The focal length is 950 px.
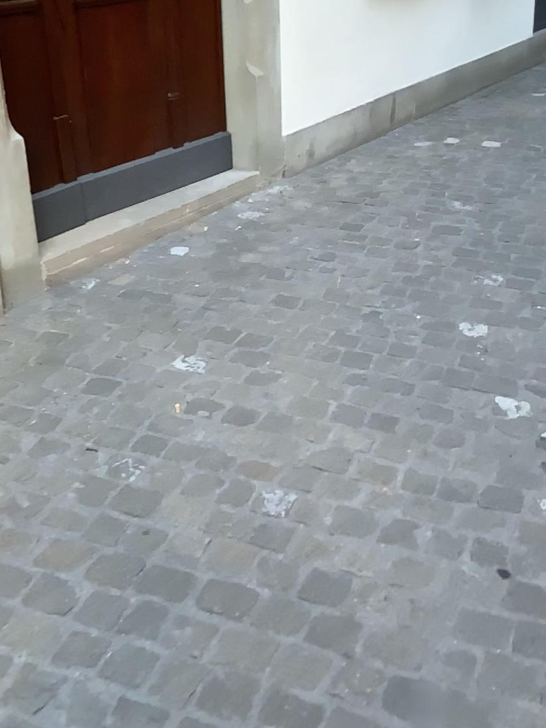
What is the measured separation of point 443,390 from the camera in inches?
105

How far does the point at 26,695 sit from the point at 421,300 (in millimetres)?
1928

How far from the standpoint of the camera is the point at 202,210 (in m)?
3.91

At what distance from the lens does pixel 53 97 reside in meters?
3.33

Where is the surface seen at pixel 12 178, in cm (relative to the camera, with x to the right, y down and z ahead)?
(-84, -60, 301)

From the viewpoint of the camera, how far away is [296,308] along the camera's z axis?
3101 mm

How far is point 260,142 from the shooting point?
4.19 meters

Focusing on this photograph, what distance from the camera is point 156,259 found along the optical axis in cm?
347

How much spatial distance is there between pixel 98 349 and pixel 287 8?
2.06 meters

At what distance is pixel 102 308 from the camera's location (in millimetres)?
3079

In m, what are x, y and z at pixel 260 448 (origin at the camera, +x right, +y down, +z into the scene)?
(-0.03, 0.21, 2.37)

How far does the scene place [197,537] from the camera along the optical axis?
2.06 m

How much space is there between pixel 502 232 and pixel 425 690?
2402 mm

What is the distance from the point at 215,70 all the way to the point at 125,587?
2764 millimetres

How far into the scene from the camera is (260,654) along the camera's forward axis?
1.77 m

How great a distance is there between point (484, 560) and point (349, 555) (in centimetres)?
28

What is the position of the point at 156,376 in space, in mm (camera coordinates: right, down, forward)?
(-327, 34, 2687)
